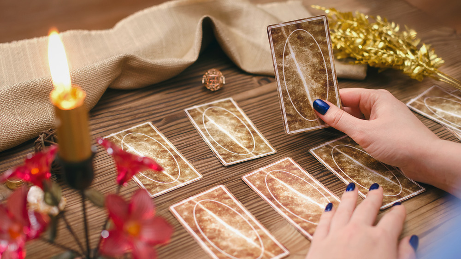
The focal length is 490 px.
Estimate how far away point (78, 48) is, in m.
0.65
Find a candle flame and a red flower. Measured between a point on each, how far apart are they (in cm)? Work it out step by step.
Candle flame: pixel (58, 63), depth ≈ 33.6 cm
Red flower: pixel (127, 161), depth ≈ 37.1 cm
Offset across the image ≈ 8.0 cm
Depth offset = 37.1 − 33.6 = 3.5 cm
Total distance = √(offset across the image² + depth offset²) = √(8.0² + 3.5²) = 8.7 cm
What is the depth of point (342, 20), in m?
0.68
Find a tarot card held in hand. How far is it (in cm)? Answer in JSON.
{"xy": [303, 70], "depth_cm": 54.6}
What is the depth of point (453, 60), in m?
0.71
